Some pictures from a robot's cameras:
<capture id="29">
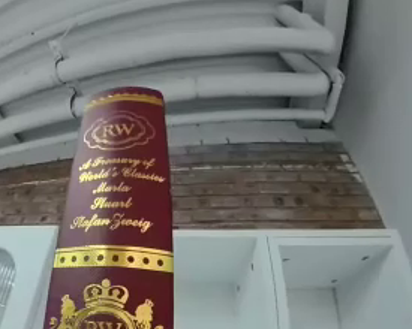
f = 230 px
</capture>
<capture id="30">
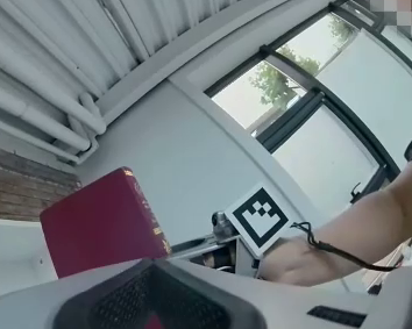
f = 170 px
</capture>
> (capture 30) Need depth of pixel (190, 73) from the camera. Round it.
52 inches
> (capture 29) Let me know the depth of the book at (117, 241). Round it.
3 inches
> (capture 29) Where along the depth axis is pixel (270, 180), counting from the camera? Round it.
37 inches
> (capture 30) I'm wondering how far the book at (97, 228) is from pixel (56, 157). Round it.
49 inches
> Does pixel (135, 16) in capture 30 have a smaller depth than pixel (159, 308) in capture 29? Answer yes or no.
No
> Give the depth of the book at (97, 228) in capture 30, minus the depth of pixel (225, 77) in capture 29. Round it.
-26 inches
